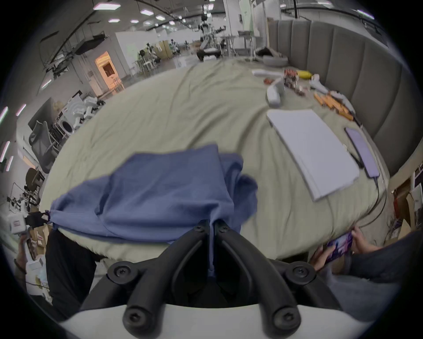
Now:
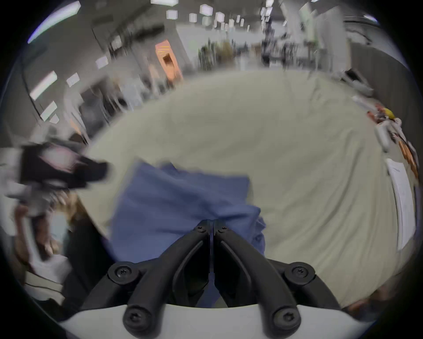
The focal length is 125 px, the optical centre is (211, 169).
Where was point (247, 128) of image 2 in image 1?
[133, 127]
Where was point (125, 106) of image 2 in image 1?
[70, 130]
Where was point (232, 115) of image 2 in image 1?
[129, 120]
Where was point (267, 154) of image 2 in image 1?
[137, 140]
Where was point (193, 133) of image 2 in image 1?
[105, 140]
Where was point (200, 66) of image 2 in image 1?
[139, 71]
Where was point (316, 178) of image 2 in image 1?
[161, 144]
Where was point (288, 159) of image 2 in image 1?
[147, 139]
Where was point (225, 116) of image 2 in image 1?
[125, 122]
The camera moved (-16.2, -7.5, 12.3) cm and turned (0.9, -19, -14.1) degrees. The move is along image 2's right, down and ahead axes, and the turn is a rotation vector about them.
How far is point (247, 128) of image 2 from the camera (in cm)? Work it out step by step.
Match in image 1: (133, 127)
Lens distortion: too large to triangulate
Estimated depth ≈ 25.4 cm
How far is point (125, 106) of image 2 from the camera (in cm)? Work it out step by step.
Match in image 1: (70, 130)
Lens distortion: too large to triangulate
Estimated depth ≈ 203.2 cm
